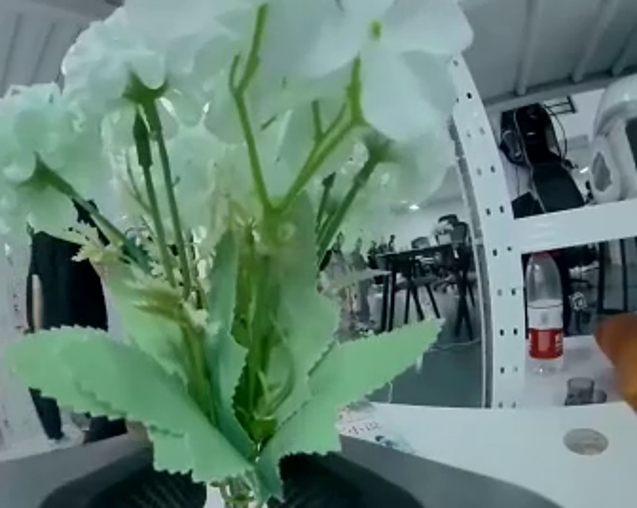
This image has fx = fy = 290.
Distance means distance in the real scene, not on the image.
<question>What is the direct line distance between the spot at (440, 440) and the spot at (421, 285)? Use a full sentence.</question>
<answer>As the crow flies, the spot at (440, 440) to the spot at (421, 285) is 96.8 inches.</answer>
<question>In three-dimensional space, how far apart are the spot at (385, 410) and the spot at (423, 368)? Use a full sentence.</question>
<answer>The distance from the spot at (385, 410) to the spot at (423, 368) is 57.5 inches.</answer>
<question>Depth estimate for the spot at (423, 368), please. Use a full sentence.</question>
<answer>The camera sees the spot at (423, 368) at a depth of 67.2 inches.</answer>
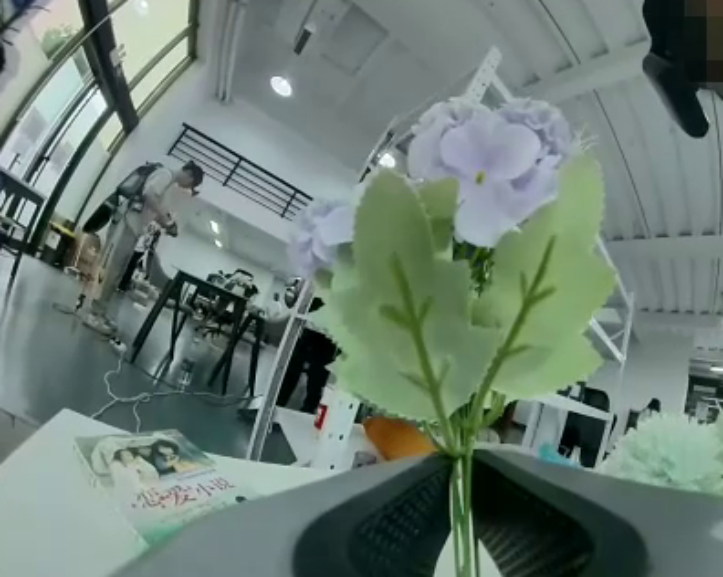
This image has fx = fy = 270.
<question>What is the direct line distance between the spot at (283, 97) and the spot at (652, 280)? Use a full sentence.</question>
<answer>As the crow flies, the spot at (283, 97) to the spot at (652, 280) is 268.7 inches.</answer>
<question>In three-dimensional space, how far apart are the spot at (526, 395) and the spot at (245, 289)? Use a full sentence.</question>
<answer>The distance from the spot at (526, 395) to the spot at (245, 289) is 104.7 inches.</answer>
<question>Depth estimate for the spot at (526, 395), please. Use a full sentence.</question>
<answer>The camera sees the spot at (526, 395) at a depth of 3.2 inches.</answer>
